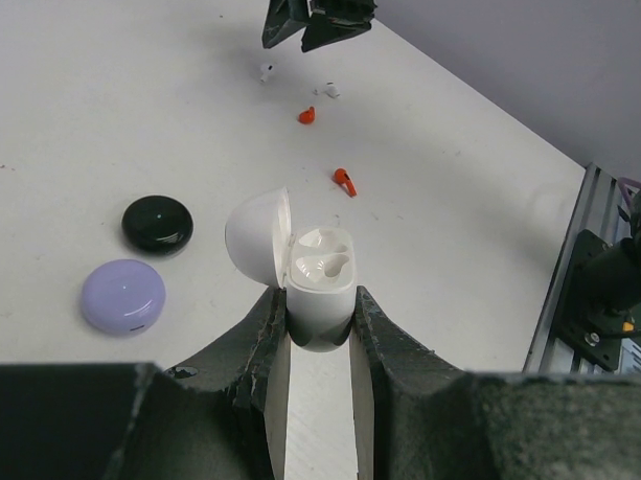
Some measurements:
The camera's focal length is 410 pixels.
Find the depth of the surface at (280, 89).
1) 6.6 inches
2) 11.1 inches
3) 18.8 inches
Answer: 3
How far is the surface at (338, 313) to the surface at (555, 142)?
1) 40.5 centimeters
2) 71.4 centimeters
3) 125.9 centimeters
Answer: 2
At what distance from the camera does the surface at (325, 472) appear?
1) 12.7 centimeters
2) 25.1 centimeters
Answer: 2
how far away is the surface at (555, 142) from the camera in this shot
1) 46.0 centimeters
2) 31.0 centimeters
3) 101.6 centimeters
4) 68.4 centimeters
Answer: 4
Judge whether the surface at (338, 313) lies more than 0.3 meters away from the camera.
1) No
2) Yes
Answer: 1
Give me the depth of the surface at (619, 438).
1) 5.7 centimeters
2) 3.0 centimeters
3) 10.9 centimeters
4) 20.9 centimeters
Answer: 2
